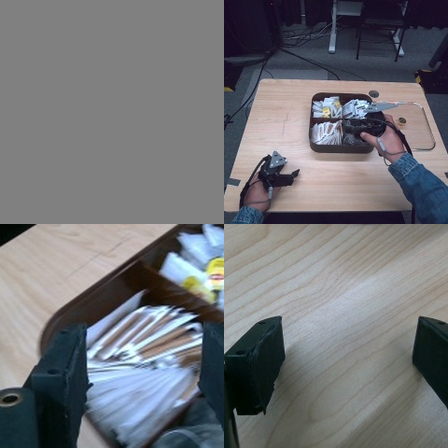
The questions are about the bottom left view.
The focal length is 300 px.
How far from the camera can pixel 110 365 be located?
0.220 metres

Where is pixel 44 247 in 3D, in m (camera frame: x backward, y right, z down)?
(-0.419, -0.096, -0.126)

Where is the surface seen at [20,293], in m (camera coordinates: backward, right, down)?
(-0.372, -0.114, -0.053)

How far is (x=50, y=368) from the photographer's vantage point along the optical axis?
0.075 m

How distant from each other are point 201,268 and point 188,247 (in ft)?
0.077

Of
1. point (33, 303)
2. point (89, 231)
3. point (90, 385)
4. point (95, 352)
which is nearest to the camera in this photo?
point (90, 385)

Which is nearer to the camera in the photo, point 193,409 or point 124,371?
point 193,409

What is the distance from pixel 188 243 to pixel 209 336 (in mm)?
206

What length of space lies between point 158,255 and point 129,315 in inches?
2.61

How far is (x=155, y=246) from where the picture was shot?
0.877 ft

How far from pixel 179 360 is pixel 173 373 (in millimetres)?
11

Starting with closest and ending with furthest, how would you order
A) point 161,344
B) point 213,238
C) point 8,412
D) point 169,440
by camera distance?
point 8,412, point 169,440, point 161,344, point 213,238

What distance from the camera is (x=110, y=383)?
203 mm

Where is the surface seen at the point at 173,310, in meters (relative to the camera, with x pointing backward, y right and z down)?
(-0.251, 0.053, -0.022)

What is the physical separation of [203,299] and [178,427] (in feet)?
0.337

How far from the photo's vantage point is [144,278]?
27.3cm

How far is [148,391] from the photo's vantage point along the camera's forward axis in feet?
0.632

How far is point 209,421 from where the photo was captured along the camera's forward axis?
173 millimetres

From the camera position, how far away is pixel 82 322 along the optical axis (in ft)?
0.840

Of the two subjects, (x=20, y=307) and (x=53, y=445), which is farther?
(x=20, y=307)

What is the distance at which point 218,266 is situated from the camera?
10.04 inches

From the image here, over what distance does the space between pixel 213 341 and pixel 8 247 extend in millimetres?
421

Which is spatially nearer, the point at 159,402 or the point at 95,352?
the point at 159,402
